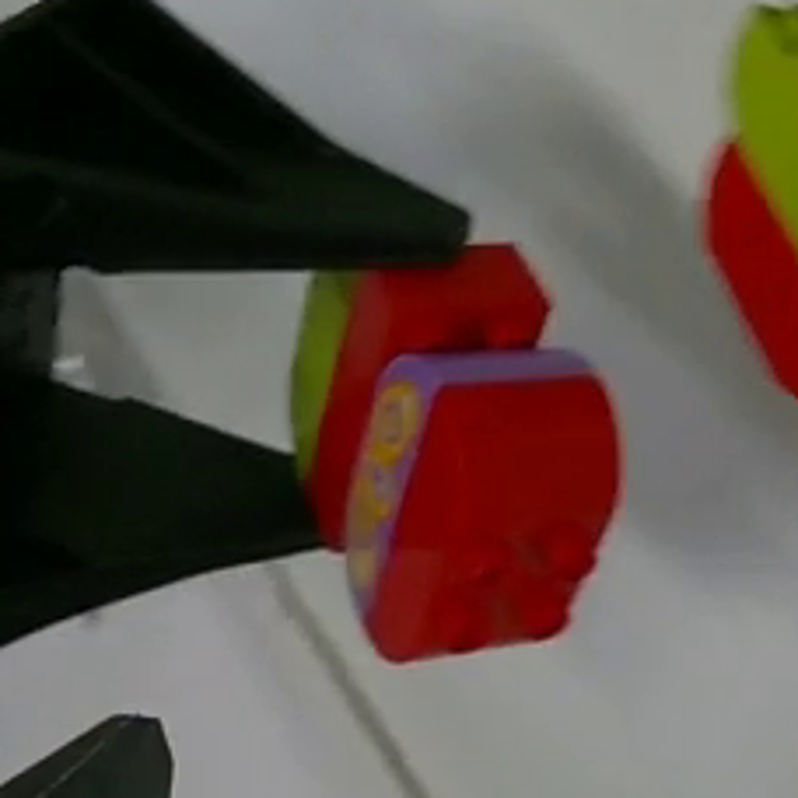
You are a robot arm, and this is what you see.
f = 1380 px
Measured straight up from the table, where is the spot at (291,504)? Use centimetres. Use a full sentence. The spot at (291,504) is 9.8 cm above the table.
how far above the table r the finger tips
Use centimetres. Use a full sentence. The fingertips are 15.0 cm off the table.
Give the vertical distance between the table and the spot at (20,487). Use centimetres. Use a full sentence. The spot at (20,487) is 14.6 cm above the table.
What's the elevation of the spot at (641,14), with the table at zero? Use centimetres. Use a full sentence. Relative to the table, the height of the spot at (641,14) is 0.0 cm.
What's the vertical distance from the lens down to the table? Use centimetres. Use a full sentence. The camera is 24.1 cm above the table.
